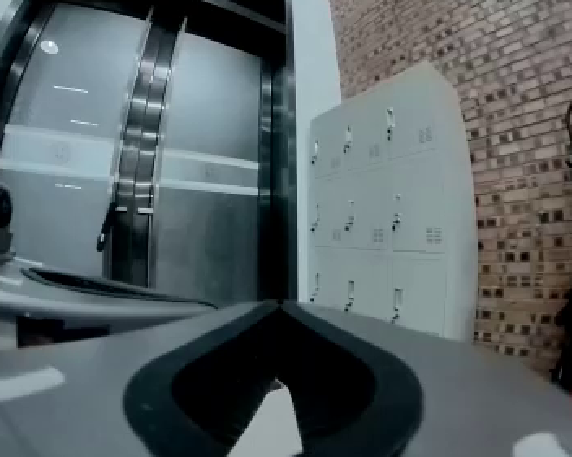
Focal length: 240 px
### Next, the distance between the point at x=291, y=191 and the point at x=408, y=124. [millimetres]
~815 millimetres

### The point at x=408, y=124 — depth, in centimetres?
The camera is 102.5 centimetres from the point at x=408, y=124.

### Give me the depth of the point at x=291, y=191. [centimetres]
I'd say 157.1 centimetres.

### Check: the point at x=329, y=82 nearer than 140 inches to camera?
Yes.

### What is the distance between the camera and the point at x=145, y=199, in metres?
It's about 1.264 metres away.

